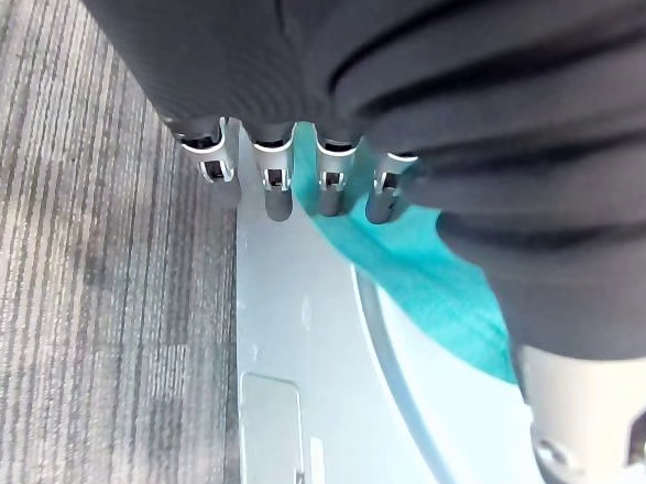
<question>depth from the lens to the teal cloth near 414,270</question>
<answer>about 15.4 centimeters</answer>
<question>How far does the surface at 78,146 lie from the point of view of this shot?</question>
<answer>about 29.0 centimeters</answer>
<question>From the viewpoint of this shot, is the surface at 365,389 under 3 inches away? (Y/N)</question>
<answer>N</answer>
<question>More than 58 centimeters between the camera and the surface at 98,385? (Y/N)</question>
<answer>N</answer>
